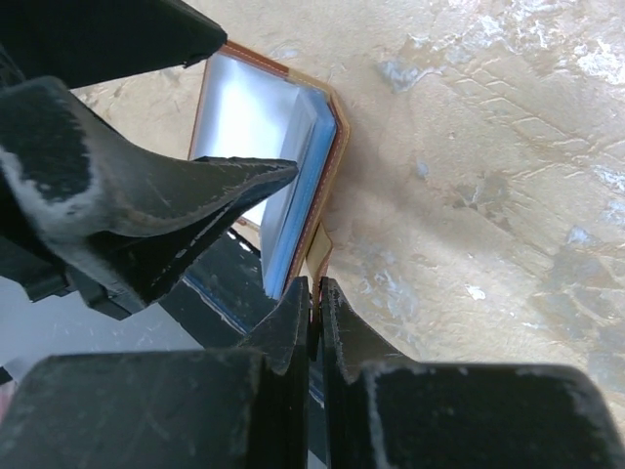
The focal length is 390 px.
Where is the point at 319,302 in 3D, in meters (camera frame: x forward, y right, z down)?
(0.125, 0.000, 0.020)

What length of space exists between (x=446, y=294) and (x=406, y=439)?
0.620 feet

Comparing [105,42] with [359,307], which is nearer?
[105,42]

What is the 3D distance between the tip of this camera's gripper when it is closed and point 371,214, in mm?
79

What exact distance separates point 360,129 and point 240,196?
0.314ft

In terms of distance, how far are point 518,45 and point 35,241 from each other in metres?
0.19

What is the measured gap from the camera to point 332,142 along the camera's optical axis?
152 millimetres

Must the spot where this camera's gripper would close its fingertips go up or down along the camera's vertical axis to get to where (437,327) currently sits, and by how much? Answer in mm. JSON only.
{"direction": "down", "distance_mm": 31}

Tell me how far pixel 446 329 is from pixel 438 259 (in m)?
0.04

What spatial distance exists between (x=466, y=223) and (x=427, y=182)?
1.11 inches

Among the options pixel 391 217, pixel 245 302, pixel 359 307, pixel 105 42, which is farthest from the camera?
pixel 245 302

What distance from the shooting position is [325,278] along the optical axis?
140 millimetres

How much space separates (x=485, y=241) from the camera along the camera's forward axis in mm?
189

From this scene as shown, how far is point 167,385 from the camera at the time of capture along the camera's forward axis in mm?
32

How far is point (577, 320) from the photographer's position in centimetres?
17.9

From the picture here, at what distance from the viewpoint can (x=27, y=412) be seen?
3.1cm

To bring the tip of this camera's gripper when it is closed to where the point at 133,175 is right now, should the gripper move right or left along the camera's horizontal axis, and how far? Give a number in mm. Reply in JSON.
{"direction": "left", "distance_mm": 33}

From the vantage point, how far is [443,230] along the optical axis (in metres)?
0.20

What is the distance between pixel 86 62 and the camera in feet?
0.46

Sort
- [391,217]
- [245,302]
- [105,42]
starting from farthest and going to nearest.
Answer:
[245,302]
[391,217]
[105,42]

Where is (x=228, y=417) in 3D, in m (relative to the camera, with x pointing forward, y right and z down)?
(0.031, -0.007, 0.014)

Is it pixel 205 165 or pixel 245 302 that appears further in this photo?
pixel 245 302

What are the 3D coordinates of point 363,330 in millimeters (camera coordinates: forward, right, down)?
(92, 10, 22)

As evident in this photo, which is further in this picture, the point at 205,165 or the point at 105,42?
the point at 105,42

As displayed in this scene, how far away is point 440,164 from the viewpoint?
18.8 centimetres

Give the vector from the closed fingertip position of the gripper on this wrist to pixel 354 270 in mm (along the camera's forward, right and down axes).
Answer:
(83, 22, 0)

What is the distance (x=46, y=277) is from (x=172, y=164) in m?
0.06
